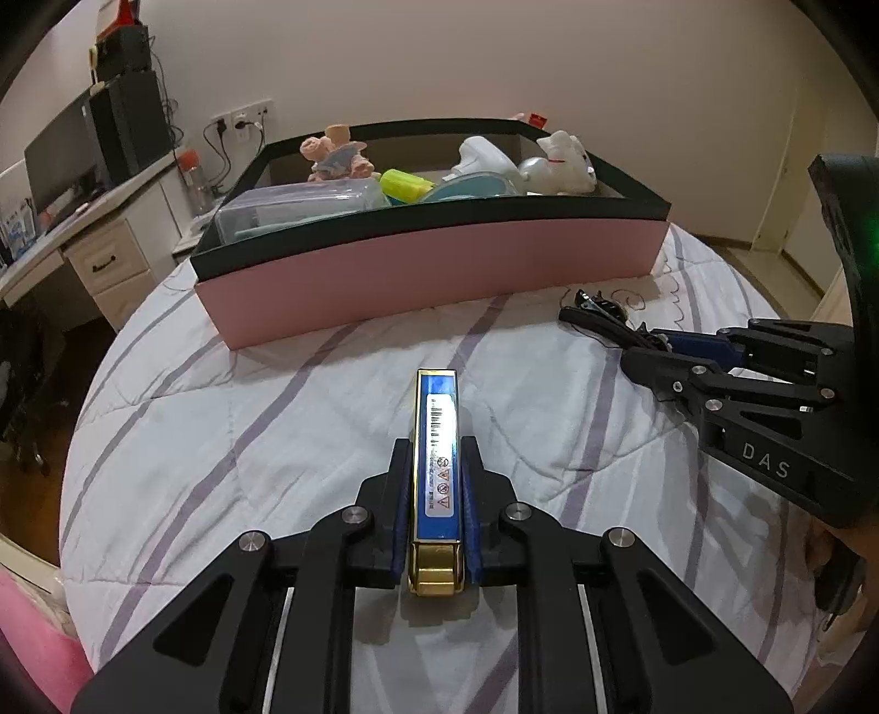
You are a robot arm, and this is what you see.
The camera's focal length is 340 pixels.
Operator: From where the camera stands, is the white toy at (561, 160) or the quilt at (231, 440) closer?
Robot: The quilt is closer to the camera.
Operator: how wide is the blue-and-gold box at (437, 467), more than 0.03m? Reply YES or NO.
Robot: NO
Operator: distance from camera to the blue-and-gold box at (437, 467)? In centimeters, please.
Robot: 10.5cm, roughly.
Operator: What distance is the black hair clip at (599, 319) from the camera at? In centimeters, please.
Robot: Somewhere near 16.1cm.
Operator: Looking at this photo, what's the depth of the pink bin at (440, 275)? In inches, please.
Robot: I'd estimate 6.5in.
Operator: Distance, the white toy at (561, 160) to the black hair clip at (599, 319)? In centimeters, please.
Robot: About 13.5cm.
